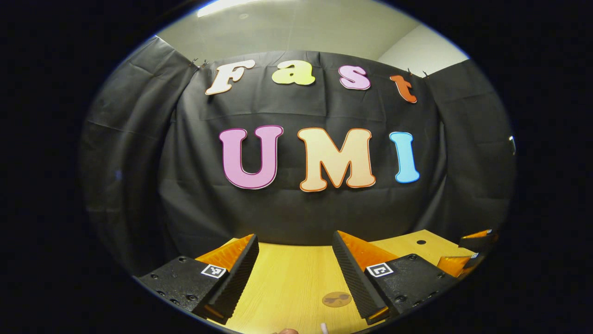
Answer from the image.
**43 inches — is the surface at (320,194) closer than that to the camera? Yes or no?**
Yes

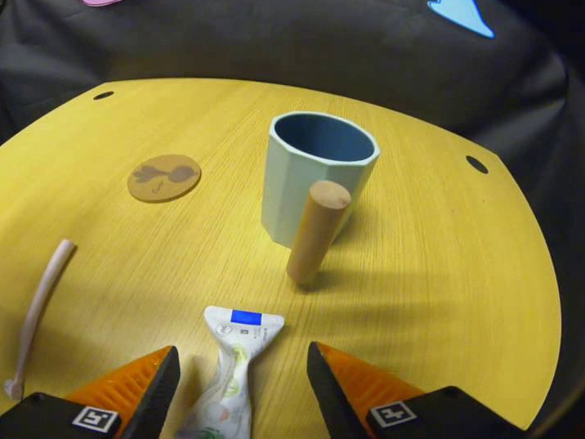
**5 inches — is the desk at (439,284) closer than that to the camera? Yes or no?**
No

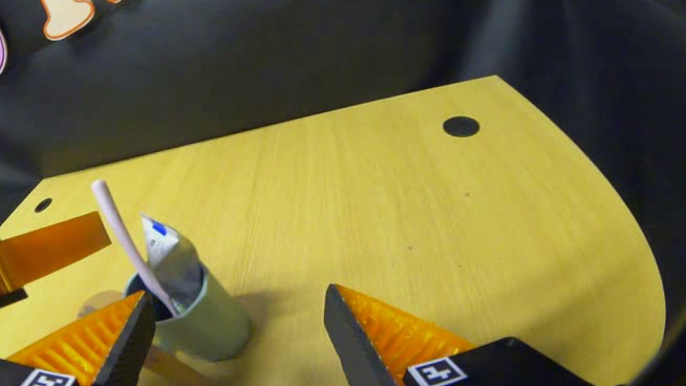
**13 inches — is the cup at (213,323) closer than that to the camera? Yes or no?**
Yes

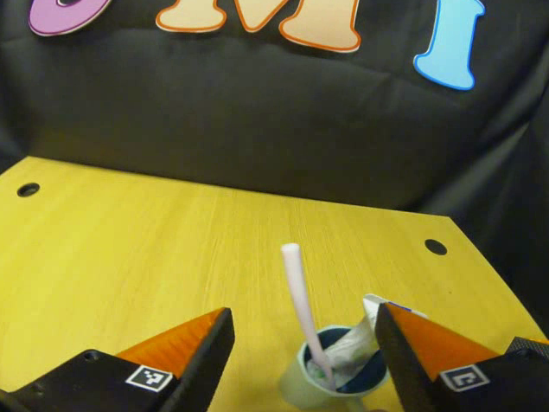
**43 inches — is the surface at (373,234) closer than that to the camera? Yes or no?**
Yes

